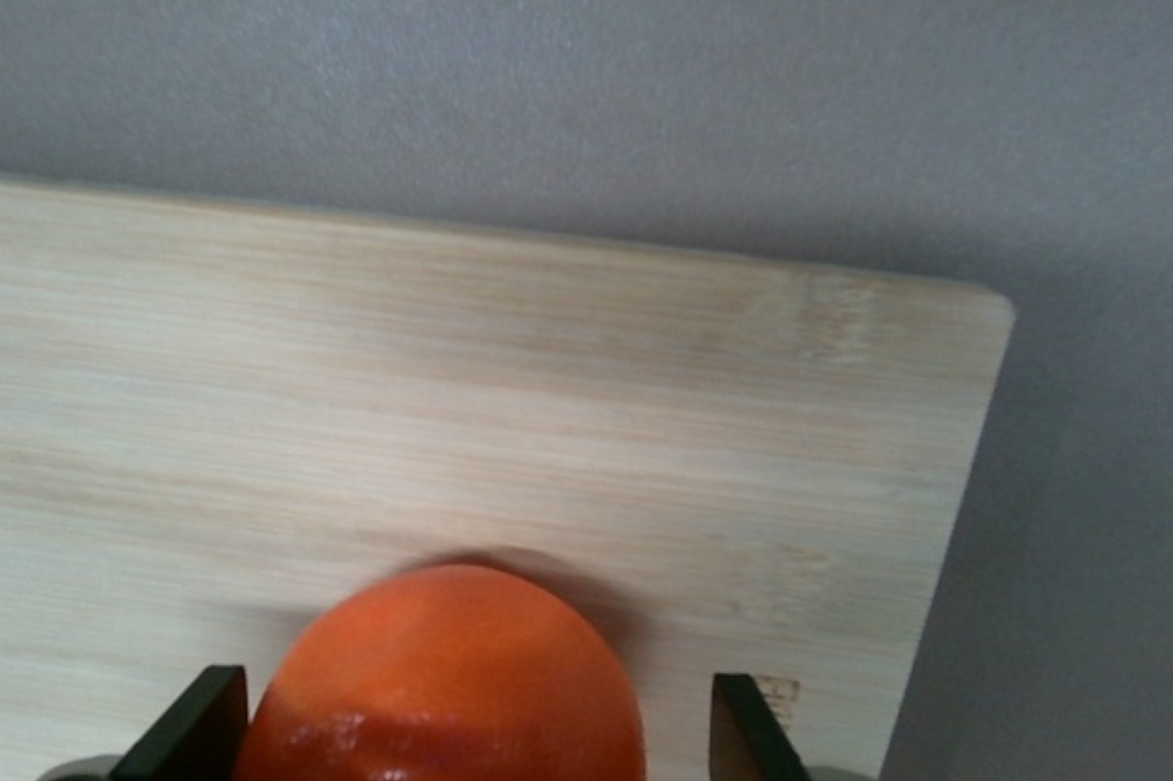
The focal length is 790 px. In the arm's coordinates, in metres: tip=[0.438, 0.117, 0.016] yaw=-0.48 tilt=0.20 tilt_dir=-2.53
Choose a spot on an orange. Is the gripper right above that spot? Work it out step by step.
Orange: pixel (439, 729)
Spot straight below the gripper: (480, 715)
Offset right in the image ≈ -0.001 m
Offset up in the image ≈ 0.023 m
Image right, in the arm's axes = (cos(yaw), sin(yaw)) = (cos(-0.48), sin(-0.48)) = (0.887, -0.462)
Image up, in the arm's axes = (-sin(yaw), cos(yaw)) = (0.462, 0.887)
Move = offset right * image right + offset up * image up = -0.001 * (0.887, -0.462) + 0.023 * (0.462, 0.887) = (0.010, 0.021) m
Target = tip + move = (0.438, 0.117) + (0.010, 0.021) = (0.448, 0.138) m
Distance to move = sqrt(0.010^2 + 0.021^2) = 0.023 m
Lined up (within 0.02 m)? 0.023 >= 0.02, so no
